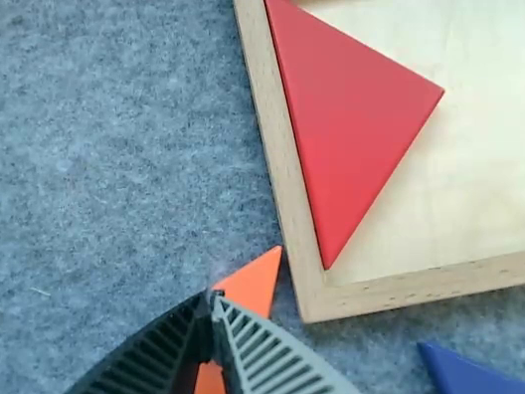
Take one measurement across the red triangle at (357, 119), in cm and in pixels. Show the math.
Actual span ≈ 4.5 cm
Edges: (294, 134), (437, 102)
Span in pixels = √((437 − 294)² + (134 − 102)²) = 147 px
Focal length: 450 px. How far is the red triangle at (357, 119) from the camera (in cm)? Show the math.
Distance = focal length × actual span / span in pixels = 450 × 4.5 / 147 = 13.8 cm
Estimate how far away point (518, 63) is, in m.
0.149
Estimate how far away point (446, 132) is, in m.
0.146
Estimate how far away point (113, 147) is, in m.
0.153
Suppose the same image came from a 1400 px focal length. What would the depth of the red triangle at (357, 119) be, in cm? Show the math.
Distance = focal length × actual span / span in pixels = 1400 × 4.5 / 147 = 42.9 cm
